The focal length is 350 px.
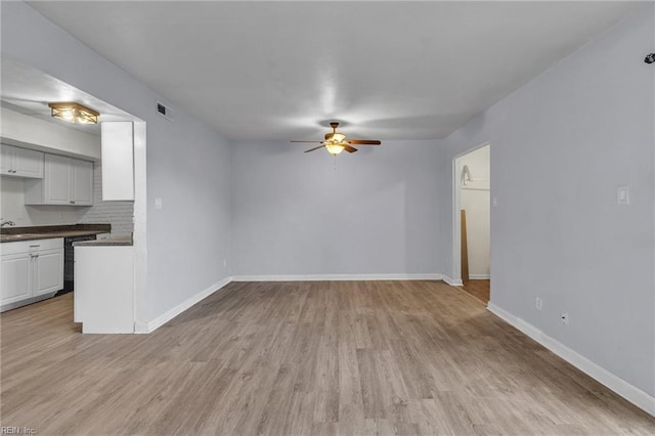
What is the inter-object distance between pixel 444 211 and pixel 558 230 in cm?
321

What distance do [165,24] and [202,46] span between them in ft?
1.19

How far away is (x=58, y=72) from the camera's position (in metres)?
2.54

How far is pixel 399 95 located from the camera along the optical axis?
392 cm

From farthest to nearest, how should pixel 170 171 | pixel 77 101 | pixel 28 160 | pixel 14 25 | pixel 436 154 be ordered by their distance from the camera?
pixel 436 154 → pixel 28 160 → pixel 170 171 → pixel 77 101 → pixel 14 25

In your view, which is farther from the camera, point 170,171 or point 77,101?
point 170,171

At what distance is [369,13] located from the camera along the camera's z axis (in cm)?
230

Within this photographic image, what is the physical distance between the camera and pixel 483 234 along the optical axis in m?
6.53

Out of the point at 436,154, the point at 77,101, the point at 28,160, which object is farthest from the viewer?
the point at 436,154

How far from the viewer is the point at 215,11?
2277 mm

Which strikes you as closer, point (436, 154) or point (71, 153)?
point (71, 153)

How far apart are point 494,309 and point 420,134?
3.08 meters

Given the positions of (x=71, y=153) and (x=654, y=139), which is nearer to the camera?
(x=654, y=139)

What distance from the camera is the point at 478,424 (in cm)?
206

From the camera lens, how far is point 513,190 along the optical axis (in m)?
3.89

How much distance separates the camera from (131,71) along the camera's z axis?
10.7 feet

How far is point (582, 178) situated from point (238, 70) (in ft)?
10.2

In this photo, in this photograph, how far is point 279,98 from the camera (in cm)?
400

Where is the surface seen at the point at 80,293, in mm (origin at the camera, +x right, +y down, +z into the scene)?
(-2632, 801, 3701)

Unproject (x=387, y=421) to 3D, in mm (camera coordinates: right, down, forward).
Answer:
(361, 1226, 2098)

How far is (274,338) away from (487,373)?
1.96 metres

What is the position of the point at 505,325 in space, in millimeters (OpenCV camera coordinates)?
(1966, 1196, 3848)

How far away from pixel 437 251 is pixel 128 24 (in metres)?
5.65
